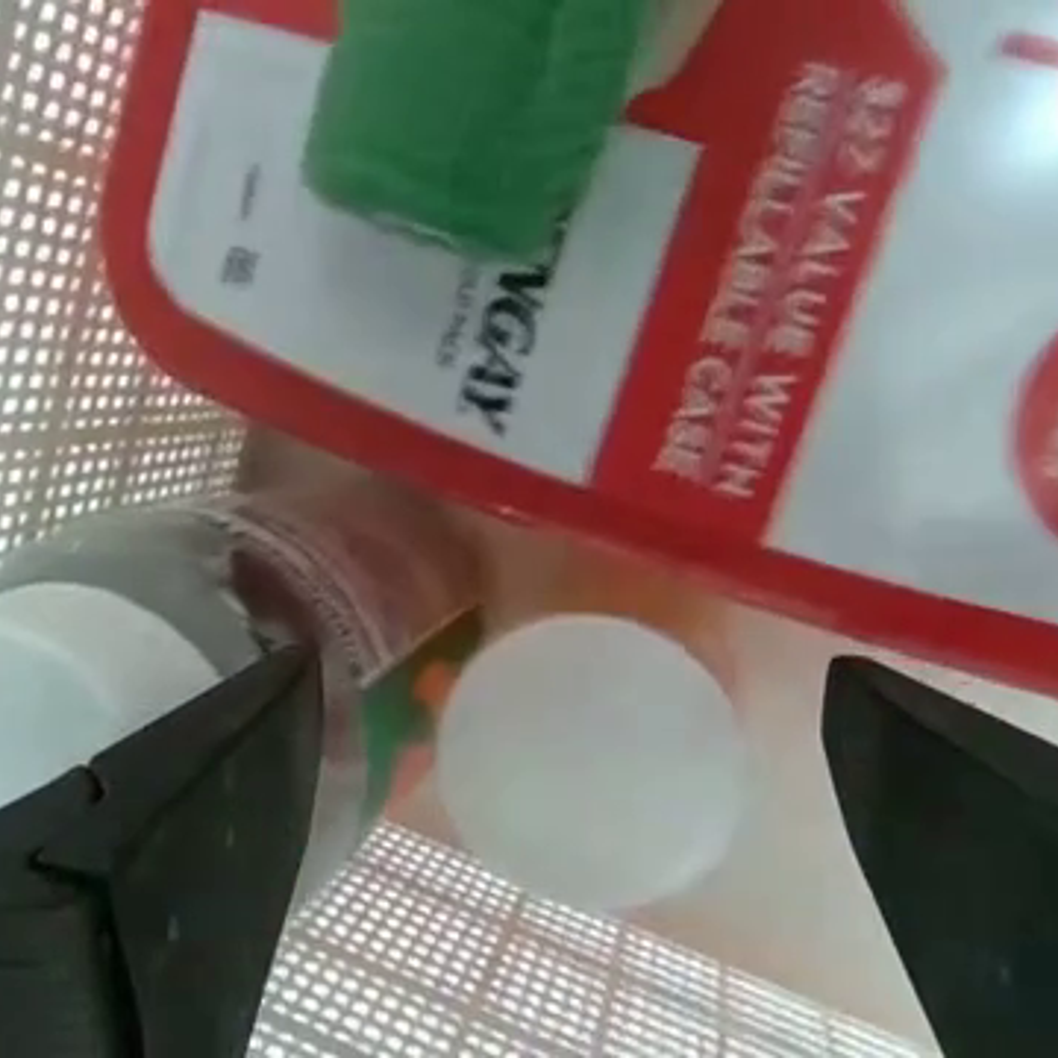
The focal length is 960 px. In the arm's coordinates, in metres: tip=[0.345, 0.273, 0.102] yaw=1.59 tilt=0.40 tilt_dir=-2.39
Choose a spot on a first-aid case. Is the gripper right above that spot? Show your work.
First-aid case: at (956, 354)
Going straight down, the gripper lands at: (618, 672)
Gap right in the picture: about 0.039 m
Gap up in the picture: about 0.039 m
Picture right, in the arm's axes = (cos(yaw), sin(yaw)) = (cos(1.59), sin(1.59)) = (-0.019, 1.000)
Picture up, in the arm's axes = (-sin(yaw), cos(yaw)) = (-1.000, -0.019)
Move = gap right * picture right + gap up * picture up = 0.039 * (-0.019, 1.000) + 0.039 * (-1.000, -0.019) = (-0.040, 0.038) m
Target = tip + move = (0.345, 0.273) + (-0.040, 0.038) = (0.305, 0.311) m
Length of the move = sqrt((-0.040)^2 + 0.038^2) = 0.055 m
Lined up (within 0.02 m)? 0.055 >= 0.02, so no
